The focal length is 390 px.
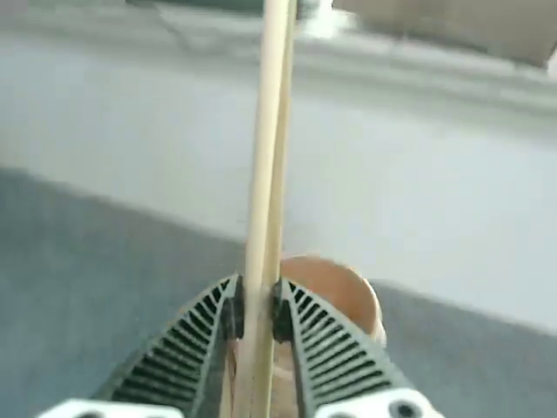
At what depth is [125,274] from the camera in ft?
1.521

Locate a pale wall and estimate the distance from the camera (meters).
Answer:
(435,173), 0.391 meters

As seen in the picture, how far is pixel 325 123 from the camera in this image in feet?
1.349

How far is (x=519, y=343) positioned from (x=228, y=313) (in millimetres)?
405

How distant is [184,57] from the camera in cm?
43.9

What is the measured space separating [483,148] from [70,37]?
1.615ft

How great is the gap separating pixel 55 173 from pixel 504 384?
2.161ft

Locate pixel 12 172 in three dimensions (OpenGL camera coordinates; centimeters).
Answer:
(-46.2, 6.1, -65.6)

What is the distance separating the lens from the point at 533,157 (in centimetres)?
35.0

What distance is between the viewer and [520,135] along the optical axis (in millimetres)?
346

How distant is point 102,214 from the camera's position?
22.38 inches

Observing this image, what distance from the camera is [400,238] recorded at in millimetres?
437

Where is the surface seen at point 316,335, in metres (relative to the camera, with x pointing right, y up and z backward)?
(0.007, -0.032, -0.098)

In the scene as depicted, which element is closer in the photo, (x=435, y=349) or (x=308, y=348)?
(x=308, y=348)

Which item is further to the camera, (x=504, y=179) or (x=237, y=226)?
(x=237, y=226)

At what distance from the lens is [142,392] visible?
8.0 cm

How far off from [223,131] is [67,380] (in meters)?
0.295

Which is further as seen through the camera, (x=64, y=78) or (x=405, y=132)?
(x=64, y=78)

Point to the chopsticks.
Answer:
(271, 131)
